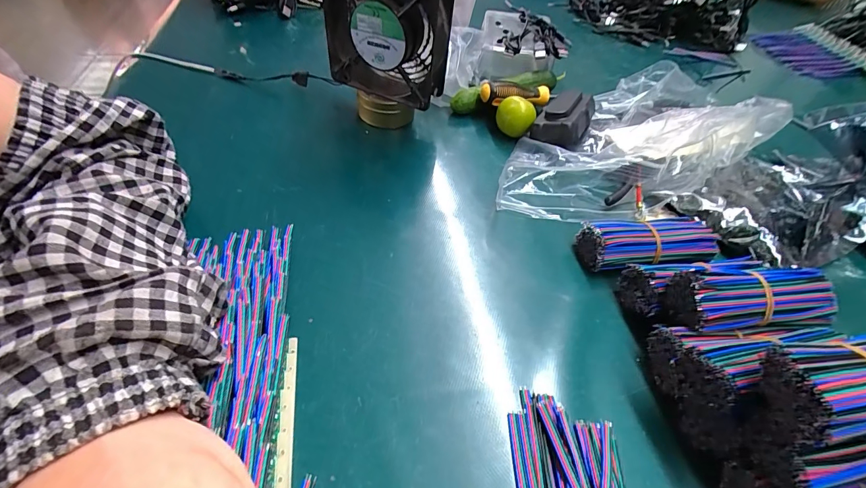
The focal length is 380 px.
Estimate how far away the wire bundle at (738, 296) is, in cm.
25.5
